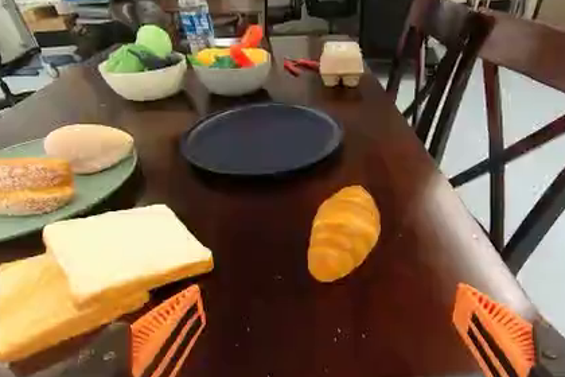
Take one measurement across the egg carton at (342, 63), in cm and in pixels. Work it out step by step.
Real span ≈ 9.7 cm
Edge pixels: (319, 63), (363, 63)
Apparent span = 363 - 319 = 44 px
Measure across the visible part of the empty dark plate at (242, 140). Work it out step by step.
Real span ≈ 25.4 cm
Edge pixels: (183, 140), (342, 140)
Apparent span = 342 - 183 = 159 px
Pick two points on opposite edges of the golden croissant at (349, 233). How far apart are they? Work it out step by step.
Real span ≈ 7.1 cm
Edge pixels: (310, 233), (380, 233)
Apparent span = 380 - 310 = 70 px
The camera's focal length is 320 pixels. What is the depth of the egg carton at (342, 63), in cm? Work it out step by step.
Depth = focal length · real span / apparent span = 320 · 9.7 / 44 = 70.5 cm
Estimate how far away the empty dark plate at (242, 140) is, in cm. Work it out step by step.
Depth = focal length · real span / apparent span = 320 · 25.4 / 159 = 51.1 cm
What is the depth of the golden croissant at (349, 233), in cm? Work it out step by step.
Depth = focal length · real span / apparent span = 320 · 7.1 / 70 = 32.5 cm
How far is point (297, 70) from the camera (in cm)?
80.8
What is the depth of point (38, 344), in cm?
24.5
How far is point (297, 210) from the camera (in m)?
0.39
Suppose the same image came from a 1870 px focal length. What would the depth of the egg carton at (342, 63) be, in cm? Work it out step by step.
Depth = focal length · real span / apparent span = 1870 · 9.7 / 44 = 412.2 cm
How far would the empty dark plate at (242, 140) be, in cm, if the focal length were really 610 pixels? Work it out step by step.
Depth = focal length · real span / apparent span = 610 · 25.4 / 159 = 97.4 cm
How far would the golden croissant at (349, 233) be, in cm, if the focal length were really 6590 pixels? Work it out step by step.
Depth = focal length · real span / apparent span = 6590 · 7.1 / 70 = 668.4 cm
